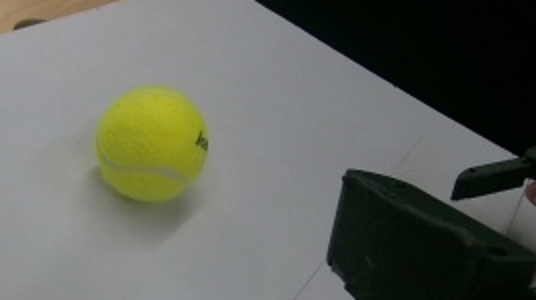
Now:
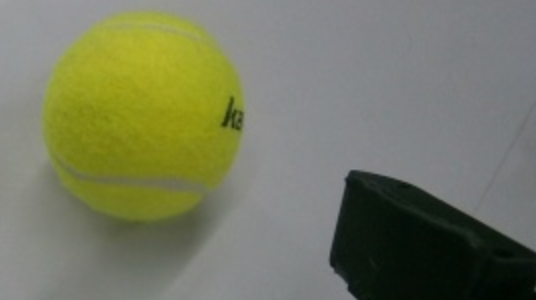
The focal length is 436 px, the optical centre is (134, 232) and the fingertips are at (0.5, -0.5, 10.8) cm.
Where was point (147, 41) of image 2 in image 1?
[159, 98]
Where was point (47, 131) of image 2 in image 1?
[99, 144]
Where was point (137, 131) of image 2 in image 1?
[152, 142]
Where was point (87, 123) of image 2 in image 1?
[126, 137]
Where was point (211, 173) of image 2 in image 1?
[190, 169]
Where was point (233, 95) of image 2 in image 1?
[201, 129]
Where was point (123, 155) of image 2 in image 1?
[144, 154]
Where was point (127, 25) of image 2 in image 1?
[149, 91]
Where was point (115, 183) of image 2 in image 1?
[138, 170]
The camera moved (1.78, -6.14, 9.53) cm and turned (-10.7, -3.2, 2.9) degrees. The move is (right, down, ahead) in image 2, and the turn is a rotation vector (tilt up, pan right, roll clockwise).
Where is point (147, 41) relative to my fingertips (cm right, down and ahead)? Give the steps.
Match in image 1: (159, 98)
Lens distortion: small
Corrected for the turn = (159, 98) rotated by (10.7, 3.2, -2.9) degrees = (177, 0)
Parallax in y = 0 - 41 = -41 px
Pixels from centre = 0 - 232 = -232 px
Depth = (focal length * move down - pixels from centre * move ahead) / parallax = (436 * (-6.14) - (-232) * 9.53) / (-41) = (-2677.04 - (-2210.96)) / (-41) = -466.08 / (-41) = 11.4 cm
Right of the camera = (x - centre x) * depth / focal length = (147 - 134) * 11.4 / 436 = 0.3 cm
Down from the camera = (y - centre y) * depth / focal length = (41 - 232) * 11.4 / 436 = -5.0 cm
From the fingertips = (right, down, depth) - fingertips = (0.3, -5.0, 11.4) - (0.5, -0.5, 10.8) = (-0.2, -4.5, 0.6) cm
Between the fingers? no
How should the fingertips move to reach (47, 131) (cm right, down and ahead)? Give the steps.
Match in image 1: (99, 144)
Lens distortion: small
Corrected for the turn = (99, 144) rotated by (10.7, 3.2, -2.9) degrees = (115, 57)
Parallax in y = 57 - 131 = -74 px
Pixels from centre = 57 - 232 = -175 px
Depth = (focal length * move down - pixels from centre * move ahead) / parallax = (436 * (-6.14) - (-175) * 9.53) / (-74) = (-2677.04 - (-1667.75)) / (-74) = -1009.29 / (-74) = 13.6 cm
Right of the camera = (x - centre x) * depth / focal length = (47 - 134) * 13.6 / 436 = -2.7 cm
Down from the camera = (y - centre y) * depth / focal length = (131 - 232) * 13.6 / 436 = -3.2 cm
From the fingertips = (right, down, depth) - fingertips = (-2.7, -3.2, 13.6) - (0.5, -0.5, 10.8) = (-3.2, -2.7, 2.8) cm
Between the fingers? no
